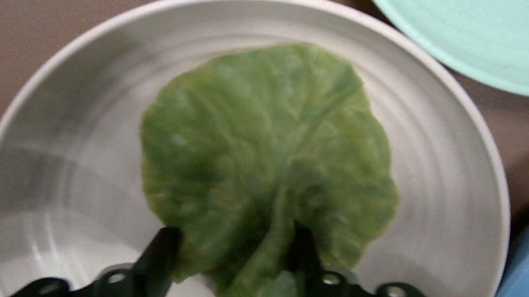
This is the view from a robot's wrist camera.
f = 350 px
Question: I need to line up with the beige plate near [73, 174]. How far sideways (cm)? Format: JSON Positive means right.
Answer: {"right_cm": -6.5}

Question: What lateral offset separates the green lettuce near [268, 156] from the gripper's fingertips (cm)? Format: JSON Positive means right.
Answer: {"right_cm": 1.5}

